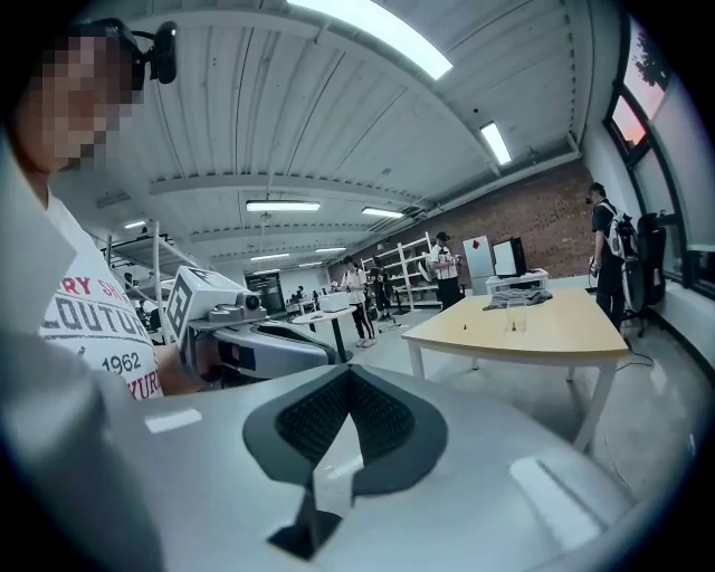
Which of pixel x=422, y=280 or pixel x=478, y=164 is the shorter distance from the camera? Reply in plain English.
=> The nearer one is pixel x=478, y=164.
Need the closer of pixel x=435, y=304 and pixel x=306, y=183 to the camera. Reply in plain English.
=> I'd say pixel x=306, y=183.
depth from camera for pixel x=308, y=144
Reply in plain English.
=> 176cm.
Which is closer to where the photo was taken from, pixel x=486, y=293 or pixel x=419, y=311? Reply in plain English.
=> pixel x=486, y=293
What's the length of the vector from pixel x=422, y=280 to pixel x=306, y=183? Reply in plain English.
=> 404cm
